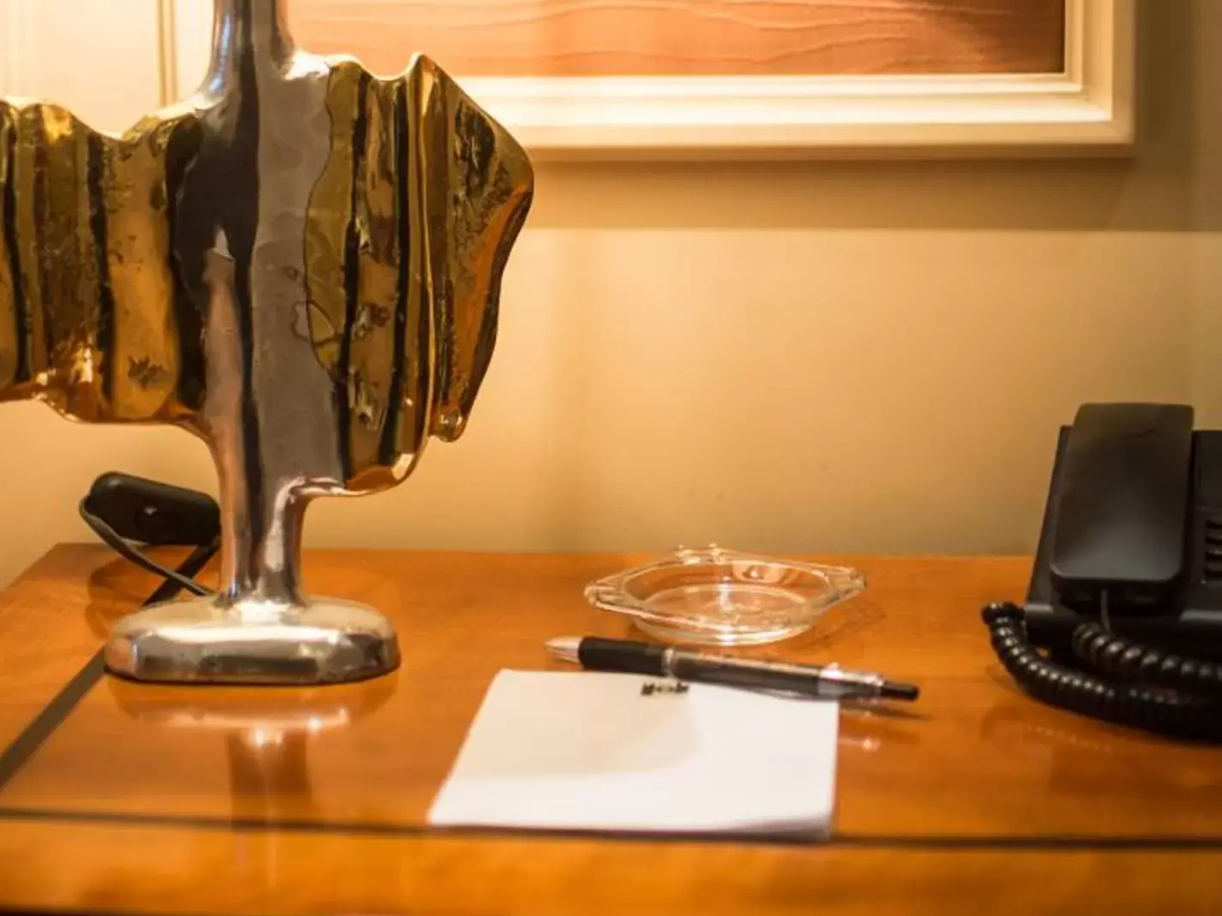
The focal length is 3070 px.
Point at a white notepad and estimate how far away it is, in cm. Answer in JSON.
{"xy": [642, 756], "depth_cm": 108.9}
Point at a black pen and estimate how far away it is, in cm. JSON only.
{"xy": [729, 669], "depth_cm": 116.1}
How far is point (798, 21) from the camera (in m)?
1.377
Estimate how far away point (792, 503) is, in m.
1.403
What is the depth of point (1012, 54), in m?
1.372
